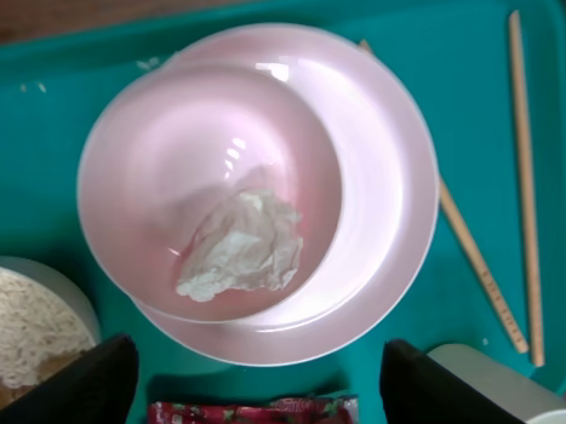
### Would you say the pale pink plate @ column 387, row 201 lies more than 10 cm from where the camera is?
Yes

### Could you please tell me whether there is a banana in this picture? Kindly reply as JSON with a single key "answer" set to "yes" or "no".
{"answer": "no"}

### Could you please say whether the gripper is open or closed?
The gripper is open.

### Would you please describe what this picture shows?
A teal tray holds a pink bowl with a crumpled white tissue in it, resting on a pink plate, with two wooden chopsticks, a container of what looks like rice, a white cup-like object and a red patterned item around it, and two dark gripper fingers at the bottom edge.

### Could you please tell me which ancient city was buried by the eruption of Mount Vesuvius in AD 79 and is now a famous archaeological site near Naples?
That city was Pompeii.

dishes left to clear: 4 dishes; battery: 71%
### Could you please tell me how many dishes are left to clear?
There are 4 dishes left to clear.

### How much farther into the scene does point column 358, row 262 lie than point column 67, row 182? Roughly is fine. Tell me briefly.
Roughly 4 cm farther from the camera.

